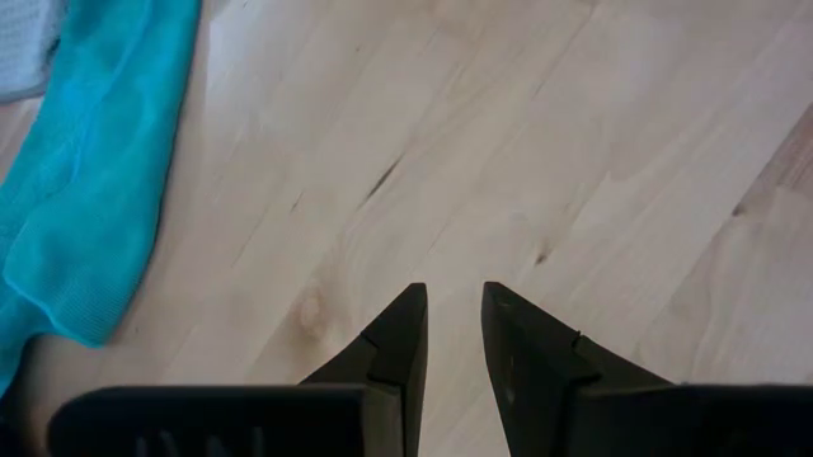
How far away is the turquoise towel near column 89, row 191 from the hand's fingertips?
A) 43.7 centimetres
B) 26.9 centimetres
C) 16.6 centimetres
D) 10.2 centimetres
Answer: B)
